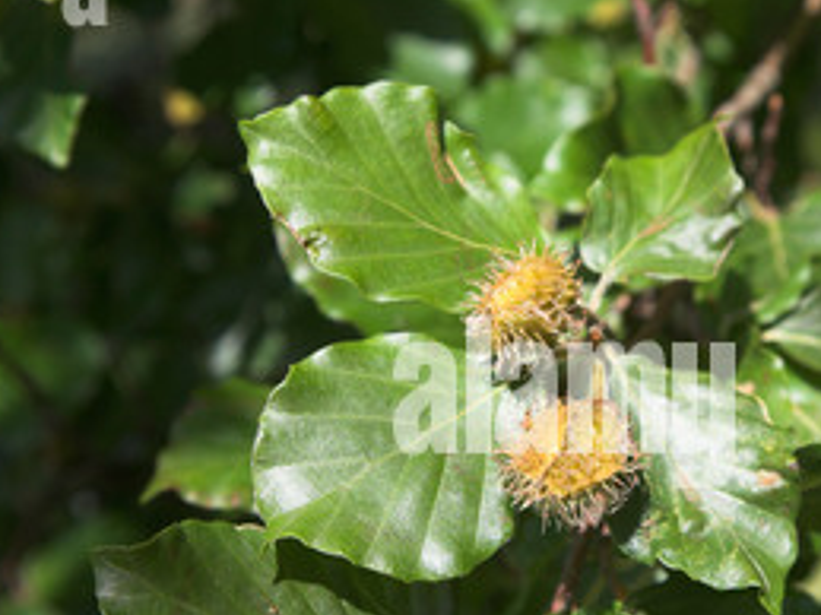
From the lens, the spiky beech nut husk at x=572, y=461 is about 33.6 cm away.
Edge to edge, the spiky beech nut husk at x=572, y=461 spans 2.2 cm.
